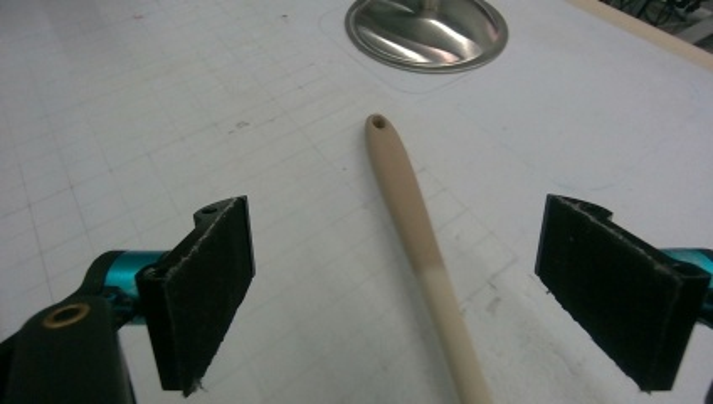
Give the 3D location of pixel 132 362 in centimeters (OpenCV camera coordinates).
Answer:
(-10.6, 7.6, 17.2)

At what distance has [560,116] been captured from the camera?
26.4 centimetres

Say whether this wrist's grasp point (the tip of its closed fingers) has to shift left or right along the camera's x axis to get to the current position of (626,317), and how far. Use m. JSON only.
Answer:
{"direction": "right", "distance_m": 0.045}

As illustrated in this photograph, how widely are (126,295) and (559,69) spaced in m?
0.33

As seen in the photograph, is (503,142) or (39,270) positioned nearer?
(39,270)

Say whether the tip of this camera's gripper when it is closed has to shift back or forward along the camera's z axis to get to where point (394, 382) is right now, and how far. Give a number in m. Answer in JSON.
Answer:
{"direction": "forward", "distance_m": 0.054}

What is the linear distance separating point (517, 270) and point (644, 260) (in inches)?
5.29

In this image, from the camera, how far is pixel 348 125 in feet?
0.84

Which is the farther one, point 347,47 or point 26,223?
point 347,47

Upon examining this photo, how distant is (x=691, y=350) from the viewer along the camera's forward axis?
172mm

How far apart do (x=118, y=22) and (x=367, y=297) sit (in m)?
0.34

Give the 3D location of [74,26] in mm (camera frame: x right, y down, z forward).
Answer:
(-255, -160, 329)

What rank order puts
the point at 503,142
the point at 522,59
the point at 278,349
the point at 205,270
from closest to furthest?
the point at 205,270 → the point at 278,349 → the point at 503,142 → the point at 522,59

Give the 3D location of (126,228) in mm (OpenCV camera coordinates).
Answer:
(-133, 15, 211)

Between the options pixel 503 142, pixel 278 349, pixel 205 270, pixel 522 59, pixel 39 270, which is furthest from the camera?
pixel 522 59

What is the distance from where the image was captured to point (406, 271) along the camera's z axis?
0.639 ft

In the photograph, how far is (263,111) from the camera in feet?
0.87

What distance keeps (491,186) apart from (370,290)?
0.336 ft

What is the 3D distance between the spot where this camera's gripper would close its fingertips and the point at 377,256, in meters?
0.09

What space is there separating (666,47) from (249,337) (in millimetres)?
406

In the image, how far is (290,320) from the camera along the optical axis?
0.599 feet

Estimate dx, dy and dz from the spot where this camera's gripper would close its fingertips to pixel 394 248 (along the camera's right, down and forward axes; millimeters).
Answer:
(12, 17, 90)

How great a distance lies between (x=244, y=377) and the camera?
16.8 cm

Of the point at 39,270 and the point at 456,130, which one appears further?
the point at 456,130

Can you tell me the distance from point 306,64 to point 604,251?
268 millimetres

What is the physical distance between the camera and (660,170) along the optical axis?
235mm

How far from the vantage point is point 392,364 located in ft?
0.56
